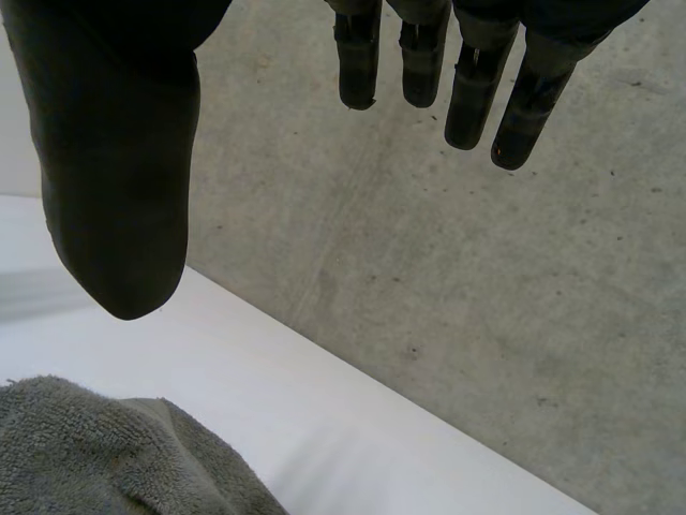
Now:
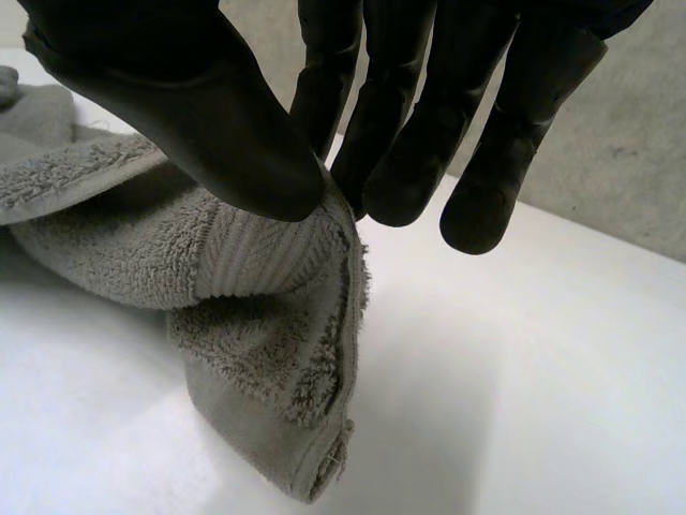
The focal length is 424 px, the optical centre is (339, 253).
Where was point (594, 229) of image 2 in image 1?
[522, 466]
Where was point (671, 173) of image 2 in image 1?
[585, 428]
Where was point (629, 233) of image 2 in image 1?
[552, 476]
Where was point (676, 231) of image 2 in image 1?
[591, 481]
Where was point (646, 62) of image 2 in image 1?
[564, 334]
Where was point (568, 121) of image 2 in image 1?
[502, 367]
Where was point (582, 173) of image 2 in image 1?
[513, 413]
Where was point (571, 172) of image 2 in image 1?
[504, 410]
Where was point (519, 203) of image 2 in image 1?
[457, 432]
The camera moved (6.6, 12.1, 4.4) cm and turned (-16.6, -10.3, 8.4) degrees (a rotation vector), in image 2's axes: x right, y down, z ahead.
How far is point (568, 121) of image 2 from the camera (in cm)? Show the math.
Match in image 1: (502, 367)
Lens distortion: small
Corrected for the turn = (502, 367) rotated by (16.6, 10.3, -8.4) degrees = (598, 214)
Parallax in y = 214 − 121 = 93 px
Pixels from centre = 214 − 253 = -39 px
Depth = (focal length × move down − pixels from centre × move ahead) / parallax = (424 × 12.1 − (-39) × 4.4) / 93 = (5130.4 − (-171.6)) / 93 = 5302 / 93 = 57.0 cm
